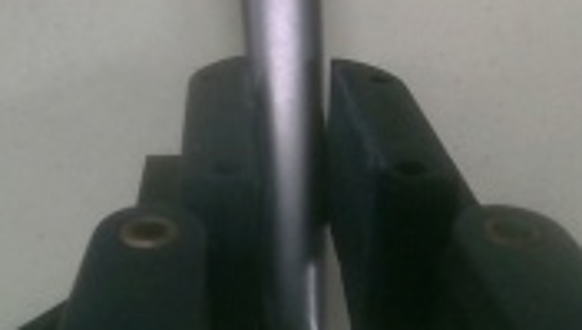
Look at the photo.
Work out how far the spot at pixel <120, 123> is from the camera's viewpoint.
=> 12.0 centimetres.
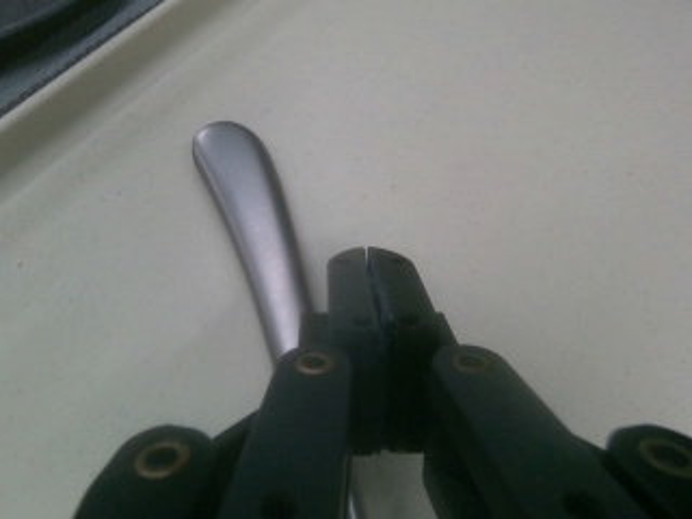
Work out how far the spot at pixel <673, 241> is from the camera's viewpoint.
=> 13.6 centimetres.
